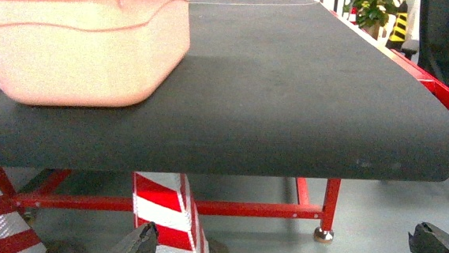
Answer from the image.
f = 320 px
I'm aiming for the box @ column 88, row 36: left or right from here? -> Left, as far as I can tell.
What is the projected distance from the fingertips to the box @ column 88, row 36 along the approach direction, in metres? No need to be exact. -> The box @ column 88, row 36: 0.27 metres.
